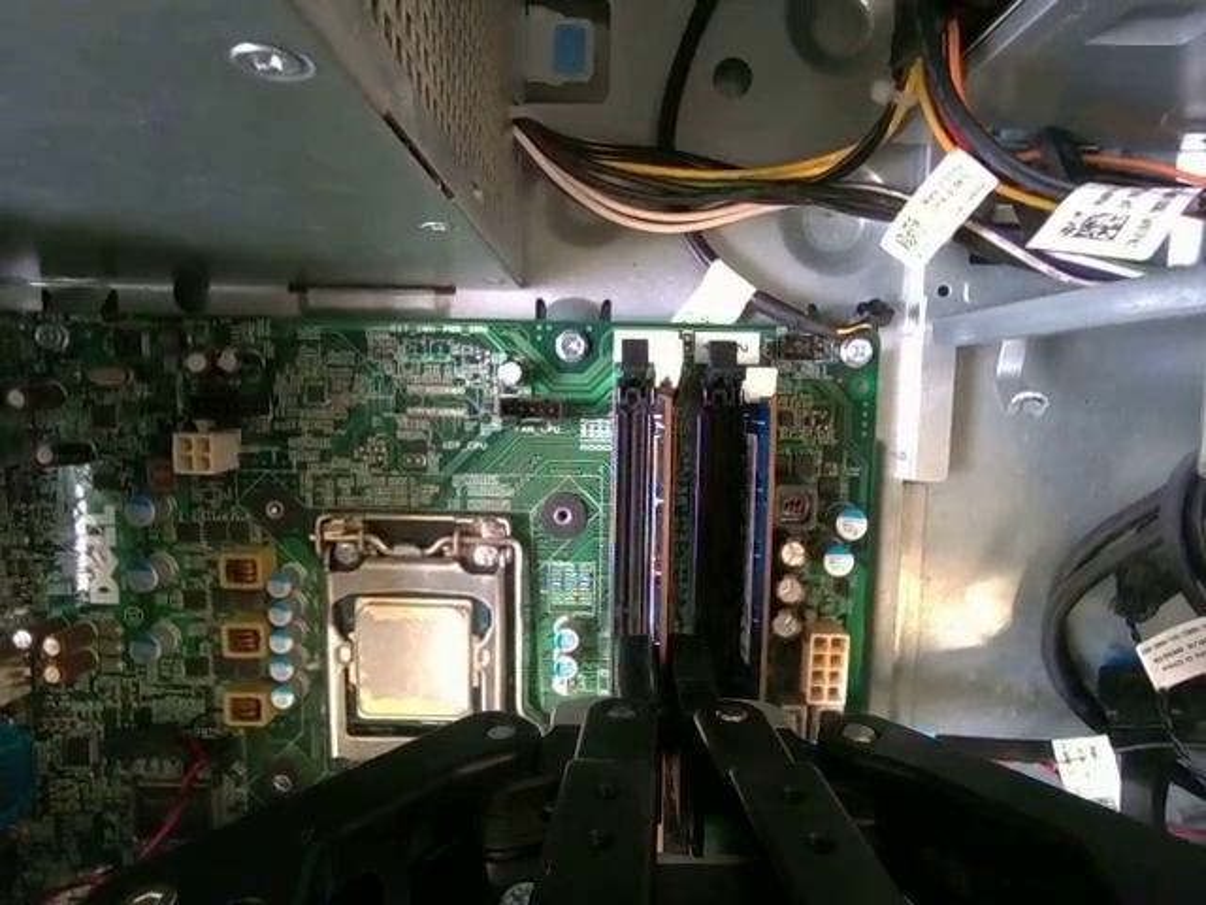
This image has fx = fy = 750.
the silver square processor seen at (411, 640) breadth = 1.2 inches
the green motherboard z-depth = 7.6 inches
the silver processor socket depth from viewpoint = 7.5 inches
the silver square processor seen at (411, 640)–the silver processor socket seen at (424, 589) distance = 0.5 inches
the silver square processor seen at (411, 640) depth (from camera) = 7.6 inches
